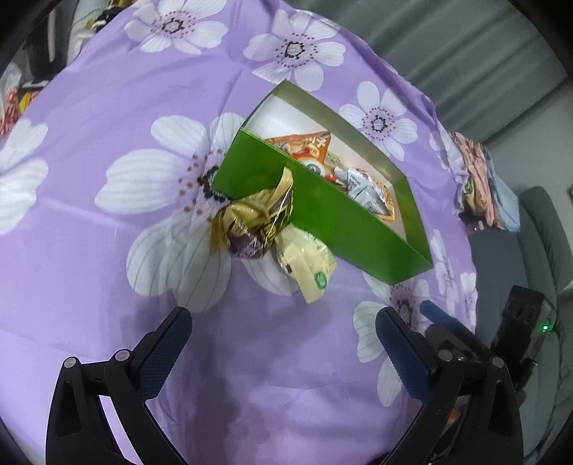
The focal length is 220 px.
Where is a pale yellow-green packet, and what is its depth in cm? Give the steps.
Location: (308, 265)
Opposite edges: (284, 229), (326, 287)
Span in the image = √((326 - 284)² + (287 - 229)²) = 72 px
Physical span ≈ 5.7 cm
Depth = focal length · physical span / span in the image = 220 · 5.7 / 72 = 17.4 cm
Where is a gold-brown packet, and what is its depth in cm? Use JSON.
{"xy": [254, 222], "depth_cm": 15.6}
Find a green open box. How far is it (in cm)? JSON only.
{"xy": [322, 211], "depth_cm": 19.2}
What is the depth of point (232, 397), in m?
0.132
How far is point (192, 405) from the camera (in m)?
0.114
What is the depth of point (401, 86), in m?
0.398
